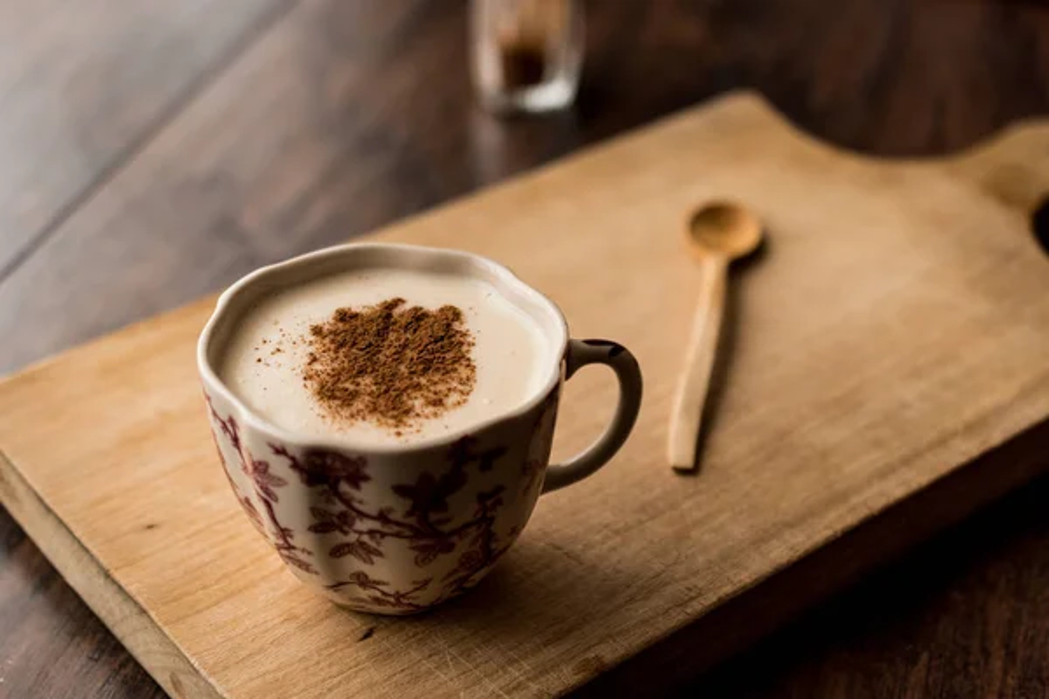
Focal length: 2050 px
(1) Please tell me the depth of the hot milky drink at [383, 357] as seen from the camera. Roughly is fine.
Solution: 51 cm
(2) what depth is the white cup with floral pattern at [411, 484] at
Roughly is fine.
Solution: 48 cm
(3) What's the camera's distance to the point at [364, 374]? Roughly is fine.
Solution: 50 cm
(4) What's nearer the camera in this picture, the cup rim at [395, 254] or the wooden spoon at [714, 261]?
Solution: the cup rim
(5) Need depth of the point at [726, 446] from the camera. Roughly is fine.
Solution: 59 cm
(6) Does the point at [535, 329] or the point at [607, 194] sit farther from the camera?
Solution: the point at [607, 194]
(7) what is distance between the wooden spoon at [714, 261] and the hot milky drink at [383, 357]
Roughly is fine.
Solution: 19 cm
